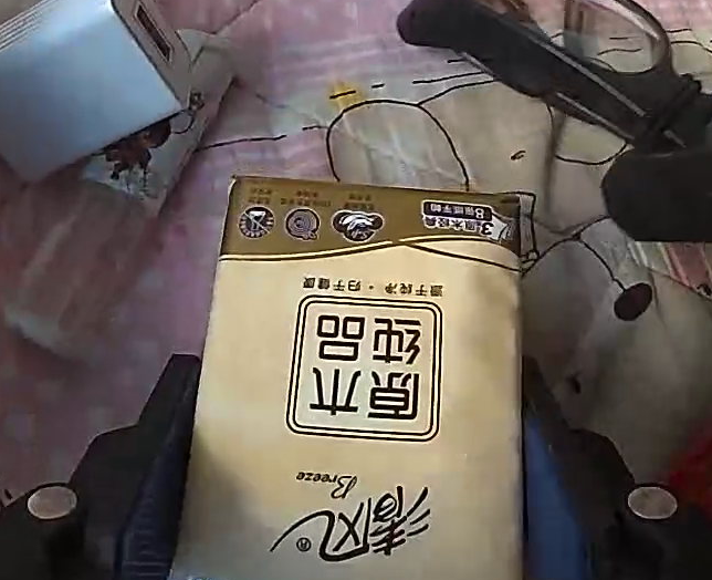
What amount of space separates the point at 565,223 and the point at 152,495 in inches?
4.37

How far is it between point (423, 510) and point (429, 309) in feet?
0.105

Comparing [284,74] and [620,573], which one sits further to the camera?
[284,74]

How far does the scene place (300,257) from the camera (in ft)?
0.368

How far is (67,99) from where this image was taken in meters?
0.120

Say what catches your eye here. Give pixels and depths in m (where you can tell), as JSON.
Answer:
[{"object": "white USB charger", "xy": [65, 65], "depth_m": 0.114}, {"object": "glasses", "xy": [541, 32]}, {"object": "beige tissue pack", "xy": [364, 420], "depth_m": 0.102}]

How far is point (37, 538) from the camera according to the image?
0.072 m

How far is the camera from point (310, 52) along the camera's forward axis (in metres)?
0.163

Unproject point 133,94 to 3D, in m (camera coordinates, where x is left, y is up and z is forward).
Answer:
(0.043, 0.037, 0.123)

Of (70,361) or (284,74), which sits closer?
(70,361)

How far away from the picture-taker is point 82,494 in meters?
0.080

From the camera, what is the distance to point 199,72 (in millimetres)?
146

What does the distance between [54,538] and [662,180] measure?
119 millimetres

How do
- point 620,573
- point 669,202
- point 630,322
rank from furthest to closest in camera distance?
point 630,322 > point 669,202 > point 620,573

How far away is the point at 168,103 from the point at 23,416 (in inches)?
2.68

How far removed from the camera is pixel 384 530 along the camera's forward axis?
0.095m

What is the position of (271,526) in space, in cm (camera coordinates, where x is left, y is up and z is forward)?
(1.2, -3.5, 9.6)

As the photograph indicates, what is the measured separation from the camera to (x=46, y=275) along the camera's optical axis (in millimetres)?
129
